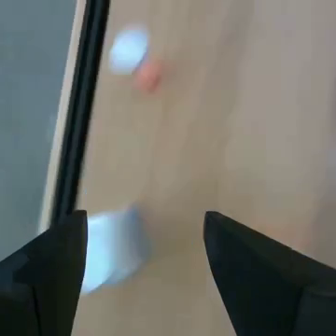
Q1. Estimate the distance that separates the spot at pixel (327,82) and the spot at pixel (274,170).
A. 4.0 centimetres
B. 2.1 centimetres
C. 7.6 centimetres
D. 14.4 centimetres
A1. C. 7.6 centimetres

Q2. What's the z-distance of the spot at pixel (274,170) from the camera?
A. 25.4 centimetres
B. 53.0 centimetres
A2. A. 25.4 centimetres

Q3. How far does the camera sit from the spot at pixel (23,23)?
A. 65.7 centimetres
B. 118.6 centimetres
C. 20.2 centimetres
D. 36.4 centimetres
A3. B. 118.6 centimetres

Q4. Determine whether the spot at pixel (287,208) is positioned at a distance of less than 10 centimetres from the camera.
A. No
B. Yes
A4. A. No

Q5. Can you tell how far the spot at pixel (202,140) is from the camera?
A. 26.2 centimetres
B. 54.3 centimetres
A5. A. 26.2 centimetres

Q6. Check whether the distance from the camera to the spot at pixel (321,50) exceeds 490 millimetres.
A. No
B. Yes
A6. A. No

